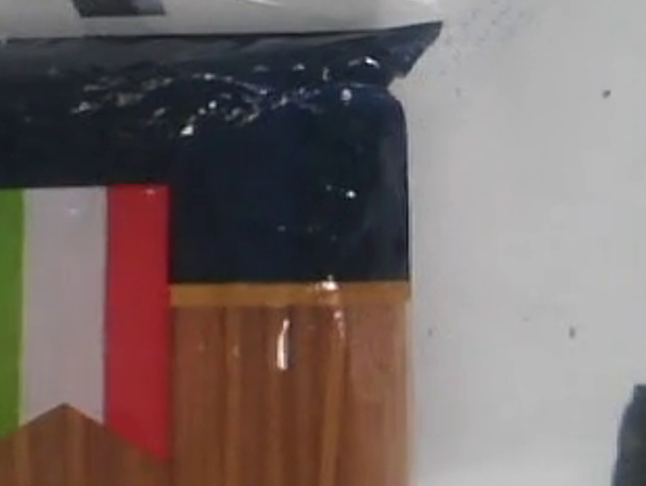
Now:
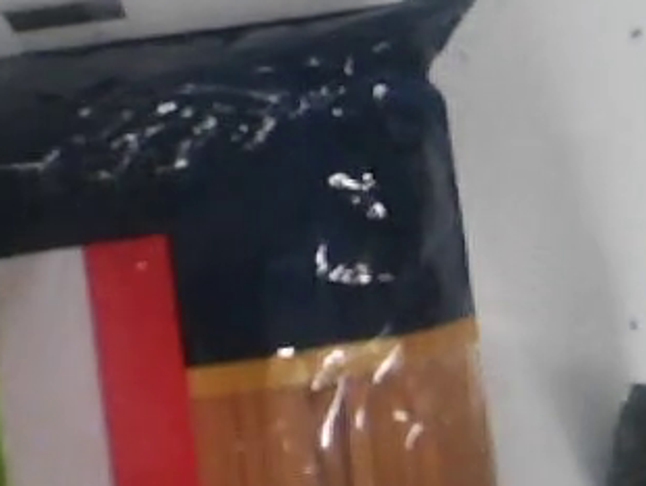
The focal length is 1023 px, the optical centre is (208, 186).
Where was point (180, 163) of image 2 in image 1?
[186, 132]
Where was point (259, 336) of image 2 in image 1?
[230, 267]
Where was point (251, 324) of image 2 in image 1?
[224, 257]
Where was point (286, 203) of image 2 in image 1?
[263, 170]
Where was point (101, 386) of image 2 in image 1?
[105, 288]
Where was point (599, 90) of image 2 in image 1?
[533, 119]
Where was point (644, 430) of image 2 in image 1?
on the gripper
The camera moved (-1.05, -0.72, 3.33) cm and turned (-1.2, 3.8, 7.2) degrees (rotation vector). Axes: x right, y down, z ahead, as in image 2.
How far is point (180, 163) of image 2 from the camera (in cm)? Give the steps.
In image 1: (186, 132)
Lens distortion: small
With the camera's turn undone = (186, 132) rotated by (1.2, -3.8, -7.2) degrees = (110, 118)
Parallax in x = 110 - 180 = -70 px
Pixels from centre = 110 - 208 = -98 px
Depth = (focal length * move right - pixels from centre * move ahead) / parallax = (1023 * (-1.05) - (-98) * 3.33) / (-70) = (-1074.15 - (-326.34)) / (-70) = -747.81 / (-70) = 10.7 cm
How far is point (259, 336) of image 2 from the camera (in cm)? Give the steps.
In image 1: (230, 267)
Lens distortion: small
With the camera's turn undone = (230, 267) rotated by (1.2, -3.8, -7.2) degrees = (171, 246)
Parallax in y = 246 - 336 = -90 px
Pixels from centre = 246 - 186 = 60 px
Depth = (focal length * move down - pixels from centre * move ahead) / parallax = (1023 * (-0.72) - 60 * 3.33) / (-90) = (-736.56 - 199.8) / (-90) = -936.36 / (-90) = 10.4 cm
